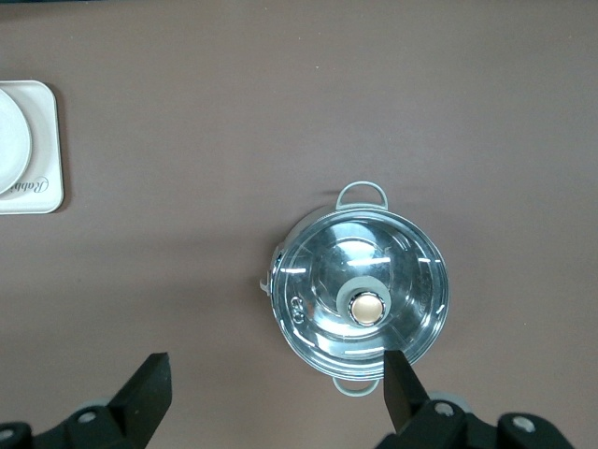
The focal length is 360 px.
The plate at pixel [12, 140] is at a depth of 61.0 cm.
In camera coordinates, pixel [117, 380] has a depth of 64.9 cm.
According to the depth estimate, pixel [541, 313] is 62.8 cm from the camera.
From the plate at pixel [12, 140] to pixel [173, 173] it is 27.9 cm.
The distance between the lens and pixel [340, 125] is 60.4 cm.
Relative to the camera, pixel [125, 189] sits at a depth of 61.8 cm.
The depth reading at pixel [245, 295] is 63.2 cm.
